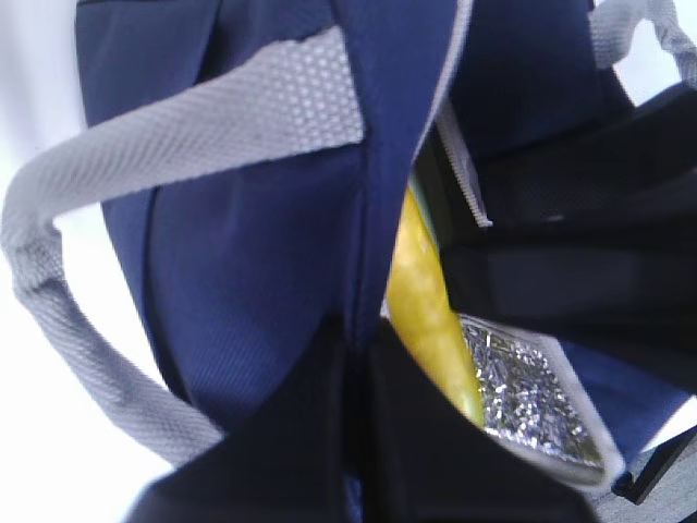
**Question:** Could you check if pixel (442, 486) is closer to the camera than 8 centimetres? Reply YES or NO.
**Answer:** YES.

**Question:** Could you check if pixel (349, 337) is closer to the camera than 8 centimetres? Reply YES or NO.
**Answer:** NO.

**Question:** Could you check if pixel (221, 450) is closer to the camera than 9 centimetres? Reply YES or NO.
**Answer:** YES.

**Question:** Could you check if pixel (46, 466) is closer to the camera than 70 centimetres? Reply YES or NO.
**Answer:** YES.

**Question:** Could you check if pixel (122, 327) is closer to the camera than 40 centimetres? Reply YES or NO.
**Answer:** YES.

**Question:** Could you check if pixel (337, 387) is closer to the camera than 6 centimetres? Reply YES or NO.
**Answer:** NO.

